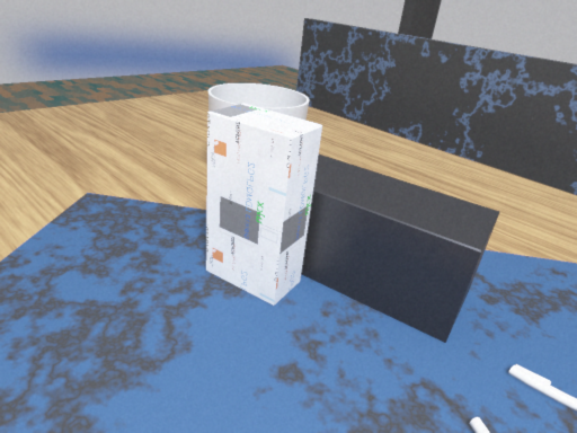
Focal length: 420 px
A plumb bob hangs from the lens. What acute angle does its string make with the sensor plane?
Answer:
29 degrees
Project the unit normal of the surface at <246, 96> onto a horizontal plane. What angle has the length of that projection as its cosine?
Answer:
3 degrees
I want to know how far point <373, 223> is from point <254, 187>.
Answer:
7.5 cm
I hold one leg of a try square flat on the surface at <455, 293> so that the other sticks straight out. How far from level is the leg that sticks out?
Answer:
0 degrees
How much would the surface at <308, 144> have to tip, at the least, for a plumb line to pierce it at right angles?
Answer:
90 degrees
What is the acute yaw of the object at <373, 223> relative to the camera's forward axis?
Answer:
60 degrees
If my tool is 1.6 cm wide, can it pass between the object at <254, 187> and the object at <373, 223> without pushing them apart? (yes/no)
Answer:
No
